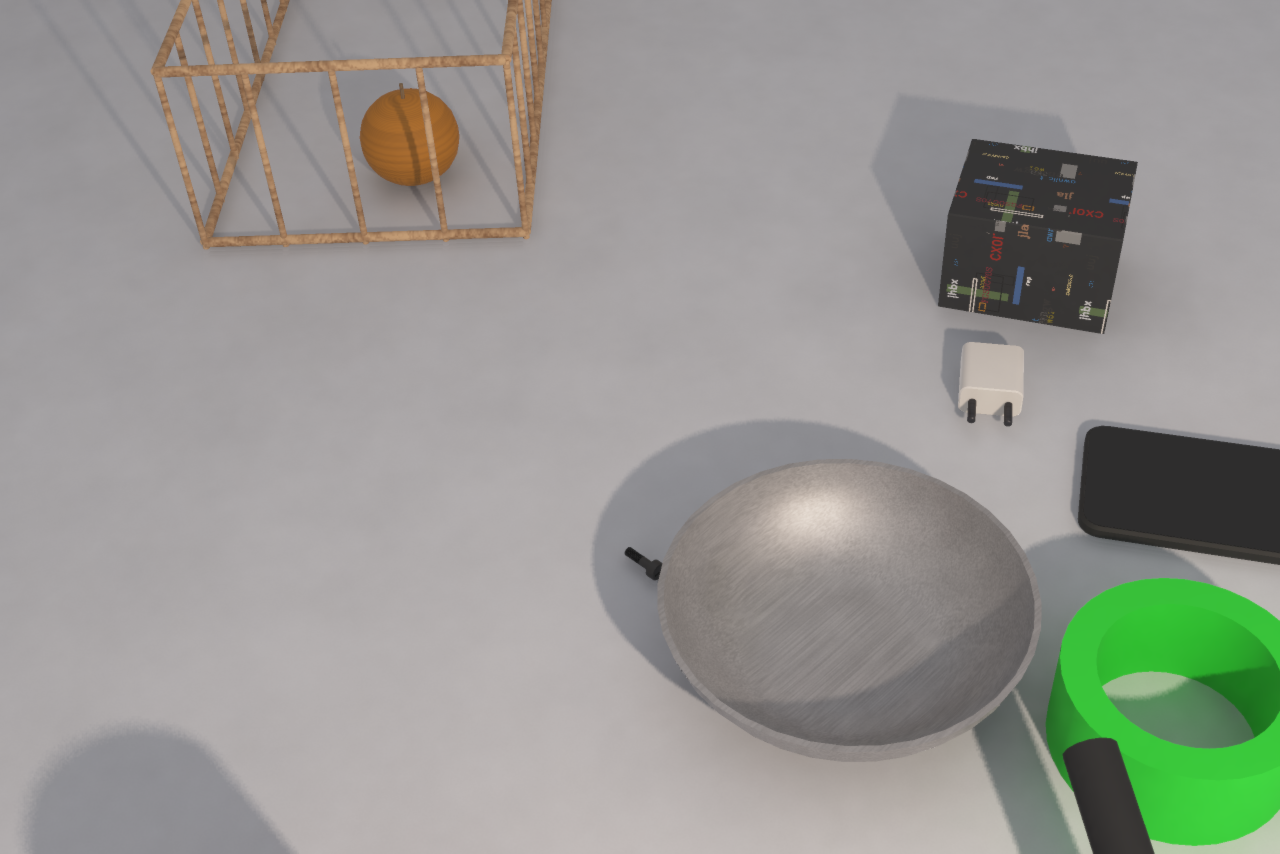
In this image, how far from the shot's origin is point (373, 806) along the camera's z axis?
0.704 metres

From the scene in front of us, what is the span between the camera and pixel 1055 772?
2.299 feet

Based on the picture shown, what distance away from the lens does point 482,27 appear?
1.187m

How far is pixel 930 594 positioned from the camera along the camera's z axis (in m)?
0.765

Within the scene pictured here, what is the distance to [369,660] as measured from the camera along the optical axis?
0.762m

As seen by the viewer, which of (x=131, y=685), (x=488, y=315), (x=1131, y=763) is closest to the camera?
(x=1131, y=763)

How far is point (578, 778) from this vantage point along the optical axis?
70.9 centimetres

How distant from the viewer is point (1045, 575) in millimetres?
782

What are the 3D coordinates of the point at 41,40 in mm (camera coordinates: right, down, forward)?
(-448, -289, 1202)

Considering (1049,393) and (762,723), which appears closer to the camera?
(762,723)

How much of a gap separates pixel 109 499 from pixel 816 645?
0.381 meters

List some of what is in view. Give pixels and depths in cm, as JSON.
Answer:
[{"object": "plug", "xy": [991, 380], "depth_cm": 85.7}, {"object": "bolt", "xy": [645, 563], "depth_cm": 79.0}]

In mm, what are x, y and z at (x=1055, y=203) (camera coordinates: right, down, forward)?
(230, -124, 888)

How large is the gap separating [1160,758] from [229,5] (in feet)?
2.970

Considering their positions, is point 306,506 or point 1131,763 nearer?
point 1131,763

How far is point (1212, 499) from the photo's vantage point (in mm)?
802

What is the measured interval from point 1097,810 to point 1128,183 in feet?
1.367

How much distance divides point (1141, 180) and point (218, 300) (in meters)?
0.577
